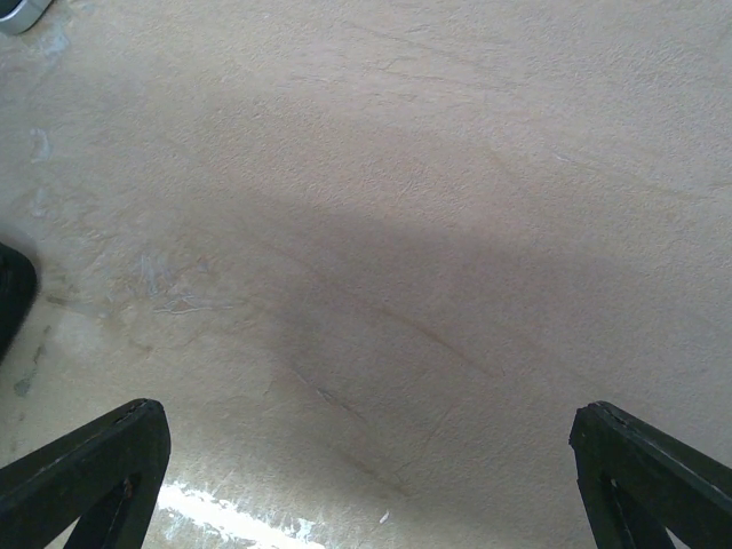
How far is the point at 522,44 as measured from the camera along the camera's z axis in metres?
0.15

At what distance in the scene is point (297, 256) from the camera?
0.14m

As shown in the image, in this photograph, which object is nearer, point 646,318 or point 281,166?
point 646,318

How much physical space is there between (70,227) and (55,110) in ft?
0.16

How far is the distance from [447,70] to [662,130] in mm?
69

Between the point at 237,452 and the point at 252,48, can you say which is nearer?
the point at 237,452

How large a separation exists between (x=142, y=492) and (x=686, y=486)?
0.10 meters

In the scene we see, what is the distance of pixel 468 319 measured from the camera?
135 millimetres

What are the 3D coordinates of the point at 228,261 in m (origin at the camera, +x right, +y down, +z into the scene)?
(-0.046, -0.004, 0.148)

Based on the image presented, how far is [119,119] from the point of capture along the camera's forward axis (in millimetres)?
163

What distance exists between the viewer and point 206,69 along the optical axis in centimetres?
16.2

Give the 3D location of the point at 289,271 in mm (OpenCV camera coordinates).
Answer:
(-25, 0, 145)

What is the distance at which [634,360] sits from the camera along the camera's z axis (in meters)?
0.13

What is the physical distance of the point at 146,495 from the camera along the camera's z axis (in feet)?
0.31

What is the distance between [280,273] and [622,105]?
0.394 ft

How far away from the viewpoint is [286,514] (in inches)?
5.23

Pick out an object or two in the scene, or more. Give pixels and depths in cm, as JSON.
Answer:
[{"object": "beige stone-patterned table", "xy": [400, 172], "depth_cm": 14.5}]
